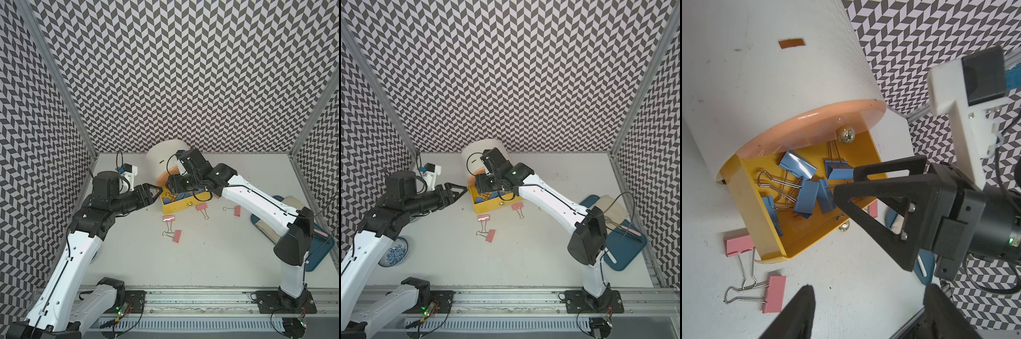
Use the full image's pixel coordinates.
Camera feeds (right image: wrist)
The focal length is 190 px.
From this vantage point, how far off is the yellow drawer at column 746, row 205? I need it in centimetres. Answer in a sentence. Looking through the camera, the yellow drawer at column 746, row 205 is about 21.8 centimetres away.
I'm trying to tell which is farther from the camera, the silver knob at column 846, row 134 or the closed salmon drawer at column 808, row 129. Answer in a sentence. Between the silver knob at column 846, row 134 and the closed salmon drawer at column 808, row 129, the object deeper in the scene is the silver knob.
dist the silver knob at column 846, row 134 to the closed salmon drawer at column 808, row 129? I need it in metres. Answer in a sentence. Between the silver knob at column 846, row 134 and the closed salmon drawer at column 808, row 129, the distance is 0.058 metres.
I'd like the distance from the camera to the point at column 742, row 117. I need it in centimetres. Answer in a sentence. Seen from the camera, the point at column 742, row 117 lies at a depth of 17.1 centimetres.
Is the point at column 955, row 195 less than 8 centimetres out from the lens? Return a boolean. False
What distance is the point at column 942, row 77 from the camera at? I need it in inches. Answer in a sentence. The distance from the camera to the point at column 942, row 77 is 5.3 inches.
